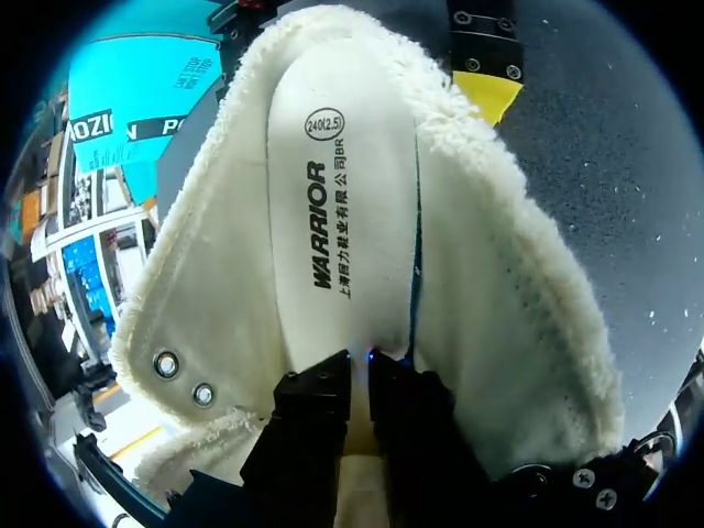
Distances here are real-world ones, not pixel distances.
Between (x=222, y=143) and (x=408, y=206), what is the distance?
69 millimetres

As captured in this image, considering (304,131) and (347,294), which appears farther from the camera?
(347,294)

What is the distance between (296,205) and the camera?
0.284 ft

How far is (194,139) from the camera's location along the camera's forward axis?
0.164 metres

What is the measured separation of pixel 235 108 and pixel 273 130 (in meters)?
0.020

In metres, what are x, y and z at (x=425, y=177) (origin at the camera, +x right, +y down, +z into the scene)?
(0.020, -0.028, 0.064)

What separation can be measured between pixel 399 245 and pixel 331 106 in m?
0.055

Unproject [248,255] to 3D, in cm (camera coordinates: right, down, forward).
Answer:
(-4.4, -0.6, 8.6)

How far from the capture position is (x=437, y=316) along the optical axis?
0.076m

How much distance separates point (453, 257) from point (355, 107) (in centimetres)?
5.8

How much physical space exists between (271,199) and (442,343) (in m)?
0.087

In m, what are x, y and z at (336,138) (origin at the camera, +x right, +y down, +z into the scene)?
(-0.008, -0.045, 0.070)

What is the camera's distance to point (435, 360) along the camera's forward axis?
0.080 metres

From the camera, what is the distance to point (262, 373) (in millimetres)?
92

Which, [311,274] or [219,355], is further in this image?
[311,274]

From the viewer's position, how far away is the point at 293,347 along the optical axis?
0.105m

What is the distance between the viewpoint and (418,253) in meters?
0.077

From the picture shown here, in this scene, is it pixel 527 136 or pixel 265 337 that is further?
pixel 265 337

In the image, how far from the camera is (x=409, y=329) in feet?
0.292

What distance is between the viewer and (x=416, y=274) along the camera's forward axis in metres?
0.080

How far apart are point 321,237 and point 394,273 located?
31mm
